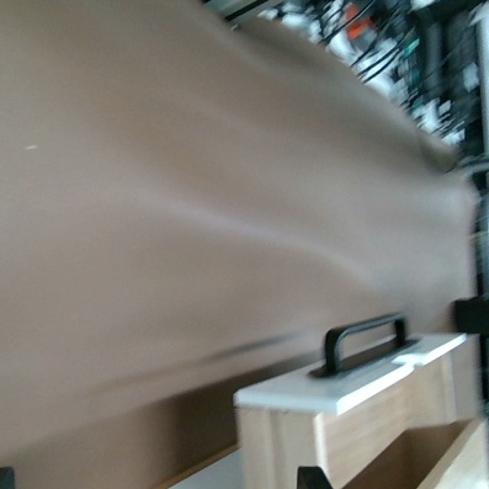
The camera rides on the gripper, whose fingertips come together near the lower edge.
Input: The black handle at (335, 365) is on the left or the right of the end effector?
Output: Right.
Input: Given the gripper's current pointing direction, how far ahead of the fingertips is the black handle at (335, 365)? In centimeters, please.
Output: 17.9 cm.
